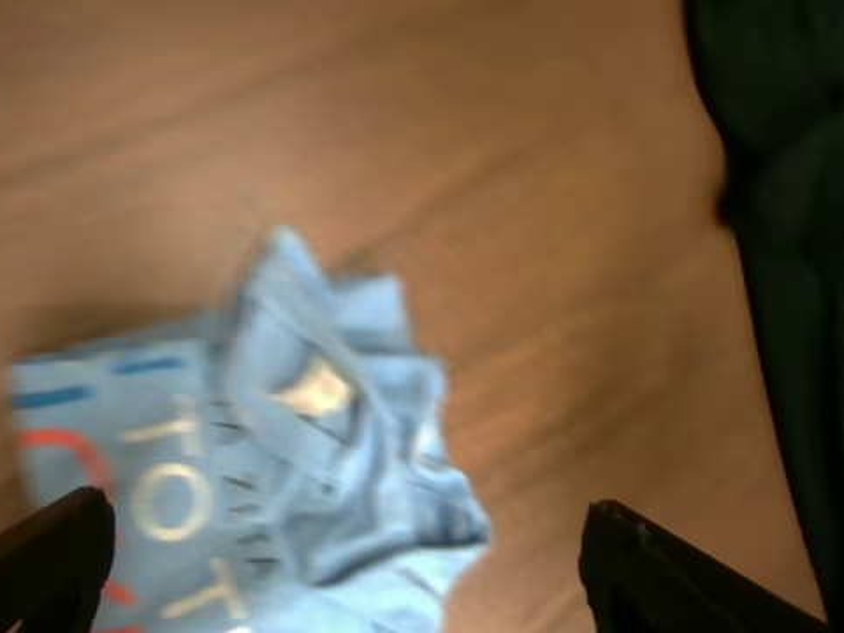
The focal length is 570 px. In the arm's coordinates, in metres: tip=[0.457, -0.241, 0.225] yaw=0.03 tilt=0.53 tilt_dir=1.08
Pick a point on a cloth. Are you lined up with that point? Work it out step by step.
Cloth: at (247, 421)
Going straight down, the gripper lands at: (232, 376)
Offset right in the picture: about 0.008 m
Offset up in the picture: about -0.024 m
Picture right, in the arm's axes = (cos(yaw), sin(yaw)) = (cos(0.03), sin(0.03)) = (1.000, 0.030)
Picture up, in the arm's axes = (-sin(yaw), cos(yaw)) = (-0.030, 1.000)
Move = offset right * picture right + offset up * picture up = 0.008 * (1.000, 0.030) + (-0.024) * (-0.030, 1.000) = (0.009, -0.024) m
Goal = tip + move = (0.457, -0.241) + (0.009, -0.024) = (0.466, -0.265) m
Distance to move = sqrt(0.009^2 + (-0.024)^2) = 0.026 m
Lined up (within 0.02 m)? 0.026 >= 0.02, so no
